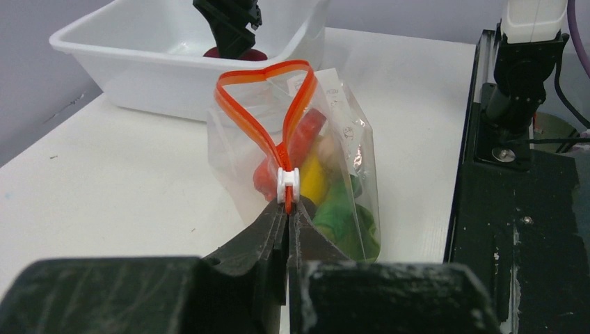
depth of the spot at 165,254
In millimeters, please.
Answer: 378 mm.
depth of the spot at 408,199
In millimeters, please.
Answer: 402 mm.
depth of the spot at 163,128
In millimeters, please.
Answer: 538 mm.
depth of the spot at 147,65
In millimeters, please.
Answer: 440 mm.
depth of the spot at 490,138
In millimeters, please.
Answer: 450 mm.
